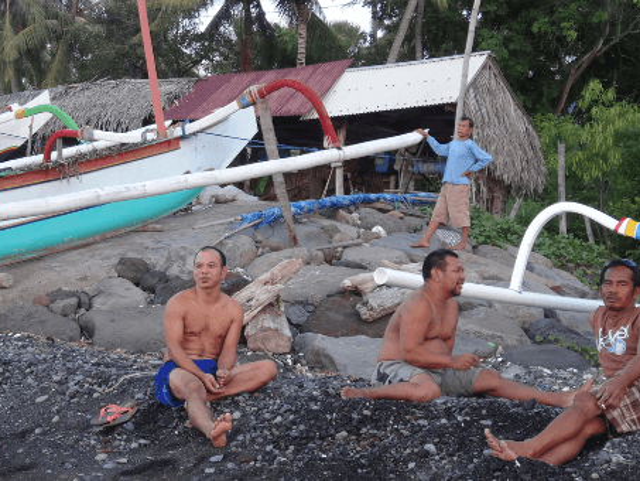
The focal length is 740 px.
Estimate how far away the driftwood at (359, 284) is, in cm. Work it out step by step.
Endpoints: (341, 288), (374, 277)
Real span ~ 33.5 cm
Span in the image = sqrt((374 - 341)**2 + (288 - 277)**2) = 35 px
Distance = focal length * real span / span in the image = 740 * 33.5 / 35 = 708.3 cm
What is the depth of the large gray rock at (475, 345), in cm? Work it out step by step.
Endpoints: (454, 343), (497, 350)
Real span ~ 36.3 cm
Span in the image = sqrt((497 - 454)**2 + (350 - 343)**2) = 44 px
Distance = focal length * real span / span in the image = 740 * 36.3 / 44 = 610.5 cm
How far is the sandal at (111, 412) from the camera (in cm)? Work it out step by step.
Endpoints: (92, 419), (135, 412)
Real span ~ 24.9 cm
Span in the image = sqrt((135 - 92)**2 + (419 - 412)**2) = 44 px
Distance = focal length * real span / span in the image = 740 * 24.9 / 44 = 418.8 cm
